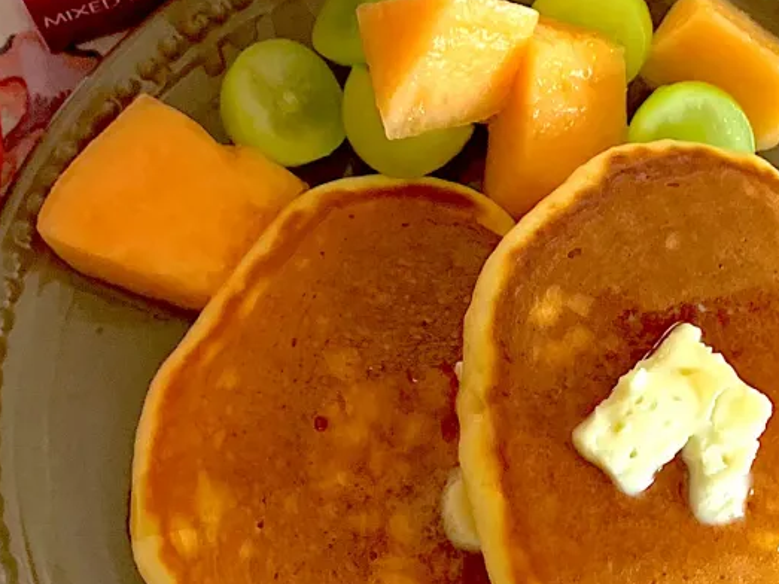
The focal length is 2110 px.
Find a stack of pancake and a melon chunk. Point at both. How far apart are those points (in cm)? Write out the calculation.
Stack of pancake: pixel (562, 548), depth ≈ 42.1 cm
Melon chunk: pixel (163, 204), depth ≈ 45.9 cm
Gap in the image plane ≈ 10.9 cm
Depth gap = 45.9 − 42.1 = 3.8 cm
Straight-line distance = √(gap in the image plane² + depth gap²) = √(10.9² + 3.8²) = 11.5 cm
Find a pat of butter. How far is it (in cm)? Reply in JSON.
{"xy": [678, 425], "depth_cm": 41.9}
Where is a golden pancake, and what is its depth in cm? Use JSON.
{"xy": [341, 513], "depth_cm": 44.2}
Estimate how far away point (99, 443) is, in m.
0.458
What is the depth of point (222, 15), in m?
0.484
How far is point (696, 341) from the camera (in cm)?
42.6
